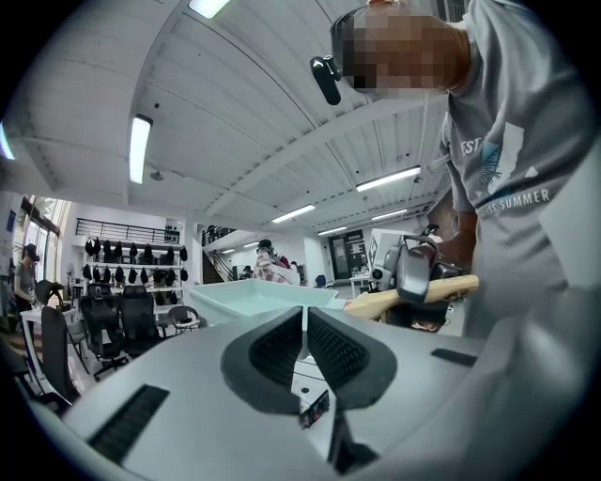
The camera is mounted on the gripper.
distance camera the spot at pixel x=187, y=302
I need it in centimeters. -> I'd say 241.3 centimeters.
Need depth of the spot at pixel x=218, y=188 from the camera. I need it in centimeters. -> Around 239.8 centimeters.
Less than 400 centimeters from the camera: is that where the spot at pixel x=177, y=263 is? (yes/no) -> Yes
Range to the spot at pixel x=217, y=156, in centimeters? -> Approximately 171.6 centimeters.
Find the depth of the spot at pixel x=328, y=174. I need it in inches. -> Looks like 101.4 inches.
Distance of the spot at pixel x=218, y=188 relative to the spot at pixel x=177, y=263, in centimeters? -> Estimated: 171.1 centimeters.
